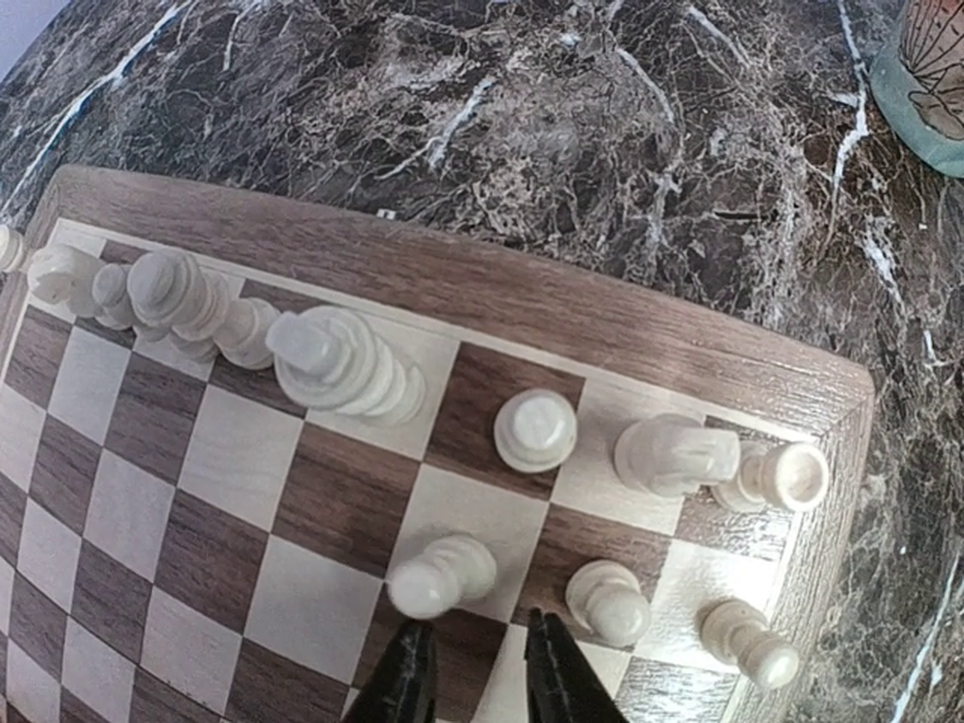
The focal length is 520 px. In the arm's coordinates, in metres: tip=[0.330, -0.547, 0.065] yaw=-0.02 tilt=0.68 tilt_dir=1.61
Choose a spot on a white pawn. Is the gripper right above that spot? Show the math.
White pawn: at (738, 636)
Going straight down, the gripper lands at: (484, 618)
Offset right in the picture: about 0.057 m
Offset up in the picture: about -0.006 m
Picture right, in the arm's axes = (cos(yaw), sin(yaw)) = (cos(-0.02), sin(-0.02)) = (1.000, -0.020)
Picture up, in the arm's axes = (-sin(yaw), cos(yaw)) = (0.020, 1.000)
Move = offset right * picture right + offset up * picture up = 0.057 * (1.000, -0.020) + (-0.006) * (0.020, 1.000) = (0.057, -0.007) m
Target = tip + move = (0.330, -0.547) + (0.057, -0.007) = (0.387, -0.554) m
Distance to move = sqrt(0.057^2 + (-0.007)^2) = 0.057 m
Lined up (within 0.02 m)? 0.057 >= 0.02, so no
